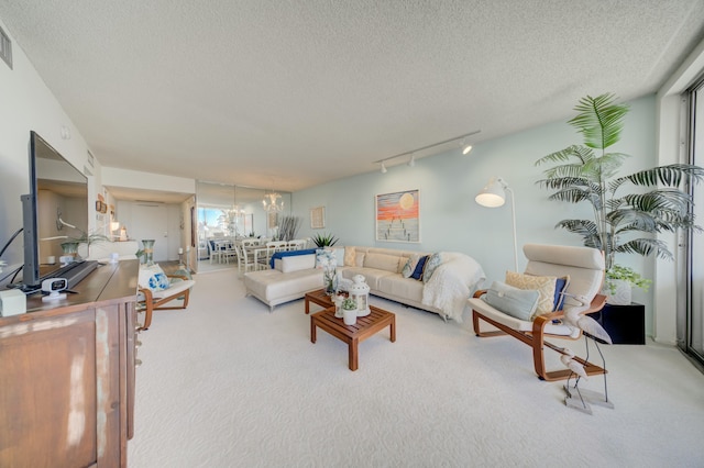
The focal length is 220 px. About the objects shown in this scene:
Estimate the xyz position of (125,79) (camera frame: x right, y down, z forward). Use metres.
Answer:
(-1.95, -1.33, 1.86)

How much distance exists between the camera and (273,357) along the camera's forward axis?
6.64ft

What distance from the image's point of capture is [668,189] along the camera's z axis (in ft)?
6.35

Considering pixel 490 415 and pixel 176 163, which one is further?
pixel 176 163

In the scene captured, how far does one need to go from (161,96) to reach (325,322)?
8.90ft

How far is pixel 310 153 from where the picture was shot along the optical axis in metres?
3.71

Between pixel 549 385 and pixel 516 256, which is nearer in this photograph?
pixel 549 385

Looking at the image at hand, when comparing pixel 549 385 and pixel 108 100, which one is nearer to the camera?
pixel 549 385

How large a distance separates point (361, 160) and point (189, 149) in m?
2.88

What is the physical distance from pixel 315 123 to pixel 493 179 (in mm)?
2279

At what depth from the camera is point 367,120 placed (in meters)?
2.61

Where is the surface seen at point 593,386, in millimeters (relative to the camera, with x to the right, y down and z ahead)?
(1850, 1167, 1653)

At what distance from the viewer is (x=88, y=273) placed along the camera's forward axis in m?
1.65

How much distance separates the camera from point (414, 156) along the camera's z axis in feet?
12.6

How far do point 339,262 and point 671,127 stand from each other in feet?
14.5

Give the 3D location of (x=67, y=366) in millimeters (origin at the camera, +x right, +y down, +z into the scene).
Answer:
(-1168, 545, 887)

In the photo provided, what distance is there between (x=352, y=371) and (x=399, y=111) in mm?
2671

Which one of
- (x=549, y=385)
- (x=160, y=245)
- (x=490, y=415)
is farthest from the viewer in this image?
(x=160, y=245)

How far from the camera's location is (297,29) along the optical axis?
1415mm

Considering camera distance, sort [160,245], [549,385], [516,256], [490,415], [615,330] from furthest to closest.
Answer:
[160,245]
[516,256]
[615,330]
[549,385]
[490,415]

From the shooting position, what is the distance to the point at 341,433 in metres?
1.31

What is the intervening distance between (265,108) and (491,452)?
10.7 ft

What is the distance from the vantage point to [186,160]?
4.05 meters
